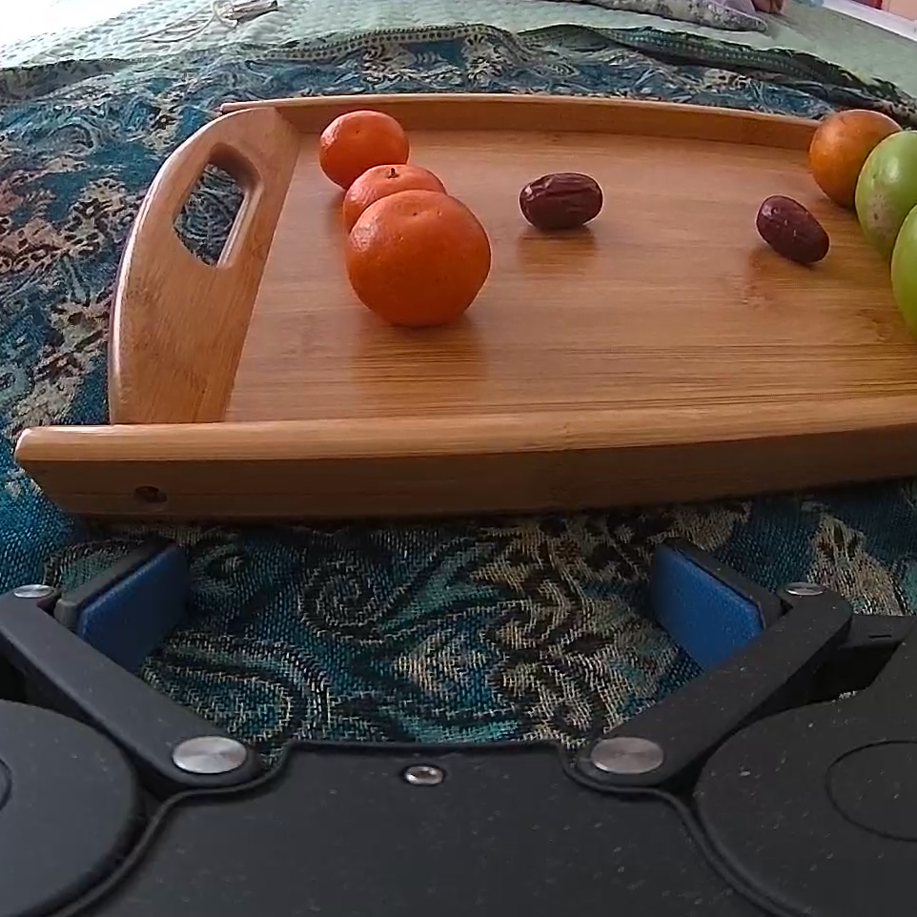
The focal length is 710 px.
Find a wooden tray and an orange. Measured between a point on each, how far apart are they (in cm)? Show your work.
Wooden tray: pixel (645, 355), depth ≈ 19.9 cm
Orange: pixel (417, 251), depth ≈ 18.9 cm
Gap across the image ≈ 7.1 cm
Depth gap = 19.9 - 18.9 = 1.0 cm
Straight-line distance = √(gap across the image² + depth gap²) = √(7.1² + 1.0²) = 7.2 cm
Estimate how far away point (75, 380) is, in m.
0.195
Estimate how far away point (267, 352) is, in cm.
20.0
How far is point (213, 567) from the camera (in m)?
0.145
